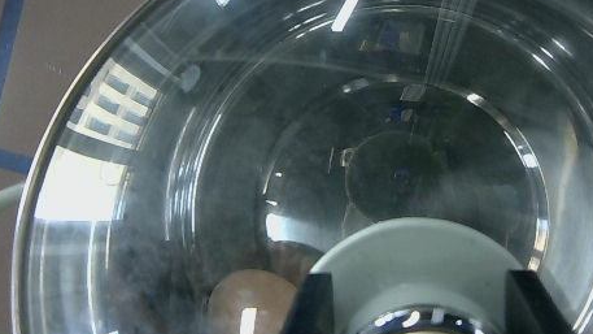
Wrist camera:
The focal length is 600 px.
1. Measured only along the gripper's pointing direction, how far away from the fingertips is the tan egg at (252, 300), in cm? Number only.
8.6
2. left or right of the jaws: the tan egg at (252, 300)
left
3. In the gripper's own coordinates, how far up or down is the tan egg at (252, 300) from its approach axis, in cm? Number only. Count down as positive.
4.0
